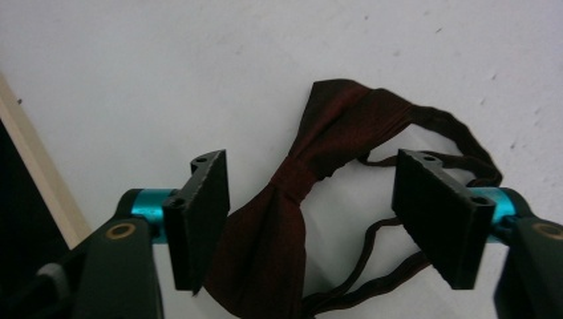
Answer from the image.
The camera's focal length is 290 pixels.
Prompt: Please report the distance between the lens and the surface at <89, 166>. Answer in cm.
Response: 16 cm

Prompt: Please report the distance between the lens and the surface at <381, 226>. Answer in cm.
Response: 14 cm

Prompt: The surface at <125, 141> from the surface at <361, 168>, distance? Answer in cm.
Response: 13 cm

